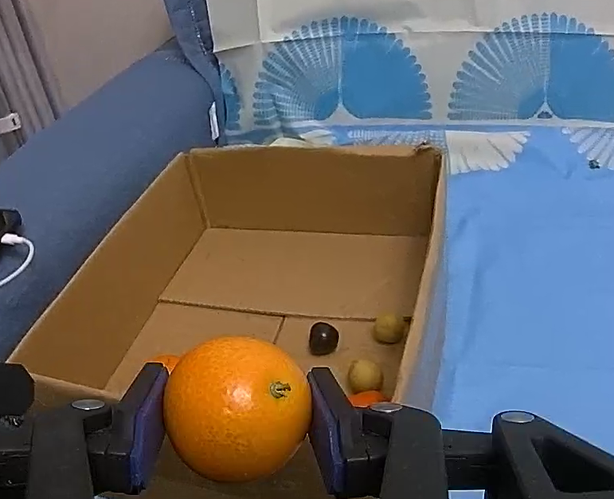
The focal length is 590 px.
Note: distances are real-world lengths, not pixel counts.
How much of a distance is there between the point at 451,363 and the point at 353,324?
0.308ft

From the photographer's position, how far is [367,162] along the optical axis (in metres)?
0.576

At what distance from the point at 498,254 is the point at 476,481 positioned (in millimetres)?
542

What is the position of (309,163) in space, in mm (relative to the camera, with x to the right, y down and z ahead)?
(3, -86, 596)

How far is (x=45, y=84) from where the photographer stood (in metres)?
1.153

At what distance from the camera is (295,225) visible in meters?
0.646

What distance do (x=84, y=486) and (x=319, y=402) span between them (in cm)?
5.7

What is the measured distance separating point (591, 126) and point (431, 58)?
247 mm

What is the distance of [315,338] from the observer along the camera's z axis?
0.494 metres

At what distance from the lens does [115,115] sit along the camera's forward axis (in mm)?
717

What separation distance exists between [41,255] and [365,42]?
1.748 feet

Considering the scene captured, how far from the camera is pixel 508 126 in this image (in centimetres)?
79.3

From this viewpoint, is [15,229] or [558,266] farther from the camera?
[558,266]

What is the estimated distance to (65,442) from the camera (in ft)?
0.270

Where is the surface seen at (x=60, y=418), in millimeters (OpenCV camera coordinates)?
(-40, 28, 90)

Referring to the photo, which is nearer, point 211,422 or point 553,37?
point 211,422

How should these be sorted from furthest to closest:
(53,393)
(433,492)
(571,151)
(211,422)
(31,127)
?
(31,127), (571,151), (53,393), (211,422), (433,492)

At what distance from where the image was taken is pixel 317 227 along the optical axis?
63.8 centimetres

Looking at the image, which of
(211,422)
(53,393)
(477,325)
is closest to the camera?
(211,422)

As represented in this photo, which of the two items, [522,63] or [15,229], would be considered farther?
[522,63]

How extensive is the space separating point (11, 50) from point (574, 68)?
1.017 m

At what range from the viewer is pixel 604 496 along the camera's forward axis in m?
0.066

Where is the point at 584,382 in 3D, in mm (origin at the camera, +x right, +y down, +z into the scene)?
(231, 108, 448)
